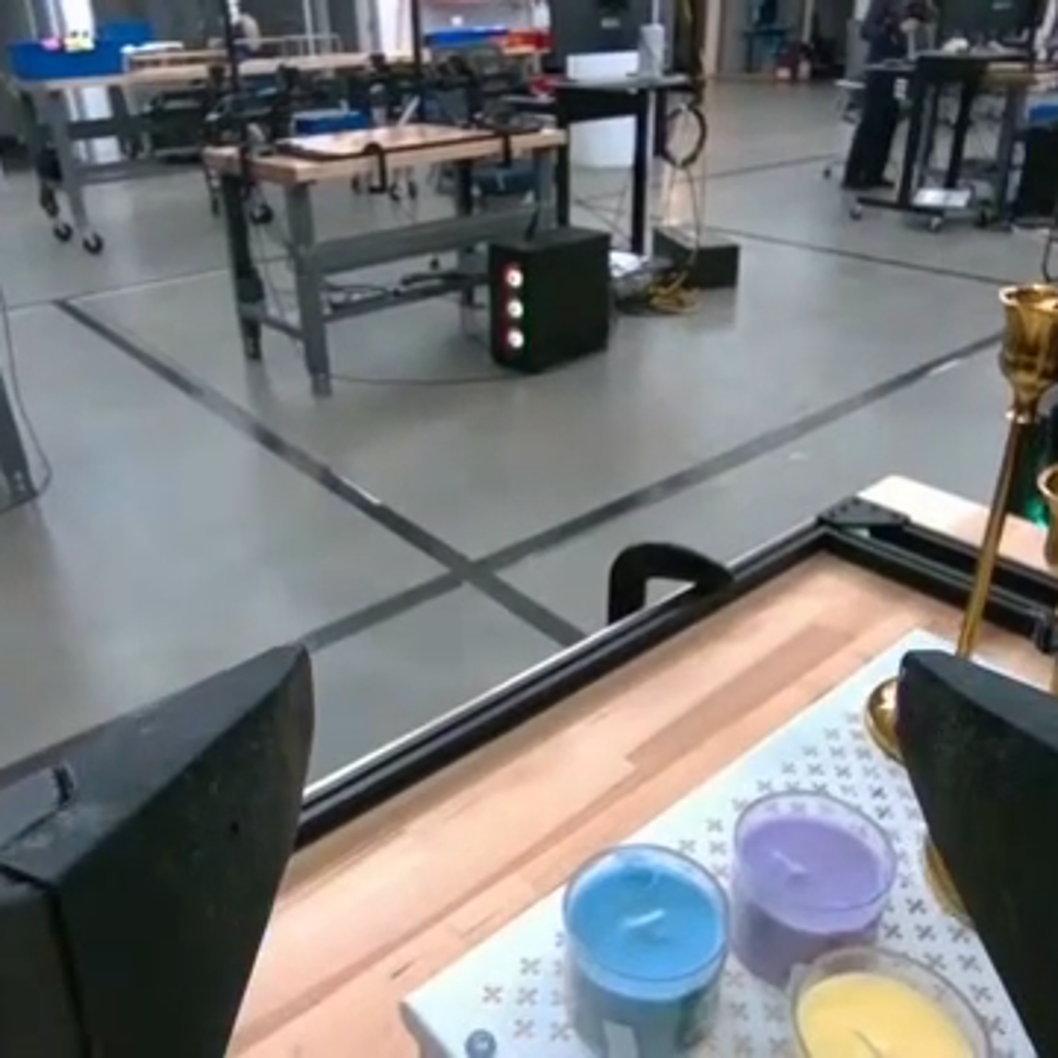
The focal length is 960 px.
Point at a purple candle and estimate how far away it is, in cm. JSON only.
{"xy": [812, 856], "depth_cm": 31.3}
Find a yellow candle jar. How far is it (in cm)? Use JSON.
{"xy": [877, 1009], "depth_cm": 26.5}
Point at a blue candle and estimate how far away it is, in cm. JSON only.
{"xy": [642, 909], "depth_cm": 29.7}
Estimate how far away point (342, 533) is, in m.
2.73
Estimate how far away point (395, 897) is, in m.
0.54
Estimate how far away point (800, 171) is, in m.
6.44
